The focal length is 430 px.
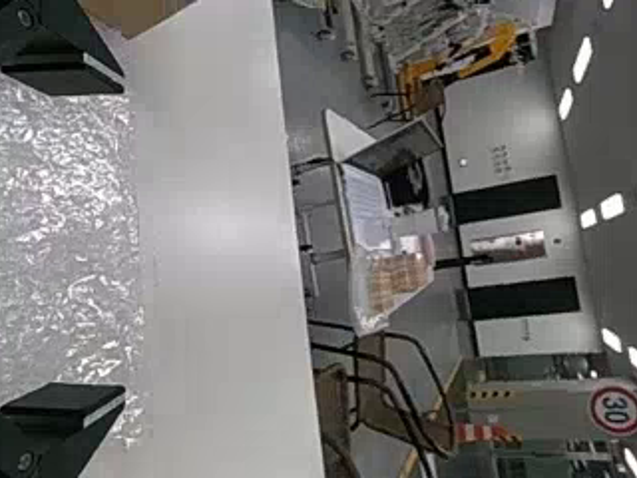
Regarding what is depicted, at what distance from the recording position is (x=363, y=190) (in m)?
1.273

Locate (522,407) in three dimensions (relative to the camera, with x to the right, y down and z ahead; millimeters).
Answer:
(3477, 2870, 7265)

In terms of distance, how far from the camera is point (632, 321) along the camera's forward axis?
21.501 feet

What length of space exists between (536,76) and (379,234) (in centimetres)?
1010.7

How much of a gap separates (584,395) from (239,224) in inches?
319.53

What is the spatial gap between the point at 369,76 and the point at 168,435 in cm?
450.7

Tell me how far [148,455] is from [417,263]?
1.032m

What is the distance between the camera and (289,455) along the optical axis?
493mm

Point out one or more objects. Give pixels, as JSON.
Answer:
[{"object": "bubble wrap", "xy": [58, 247]}]

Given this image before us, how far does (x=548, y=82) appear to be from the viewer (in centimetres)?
943.4

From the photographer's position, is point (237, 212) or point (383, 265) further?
point (383, 265)

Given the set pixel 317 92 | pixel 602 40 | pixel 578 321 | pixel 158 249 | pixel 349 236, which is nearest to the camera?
pixel 158 249

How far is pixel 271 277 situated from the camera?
20.54 inches

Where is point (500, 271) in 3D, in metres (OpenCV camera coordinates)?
(4.335, 0.781, 10.182)

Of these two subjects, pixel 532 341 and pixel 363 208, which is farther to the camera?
pixel 532 341

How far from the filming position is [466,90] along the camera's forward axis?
33.285ft

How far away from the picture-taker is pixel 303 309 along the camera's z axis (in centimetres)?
57.6

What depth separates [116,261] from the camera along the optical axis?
0.982 ft
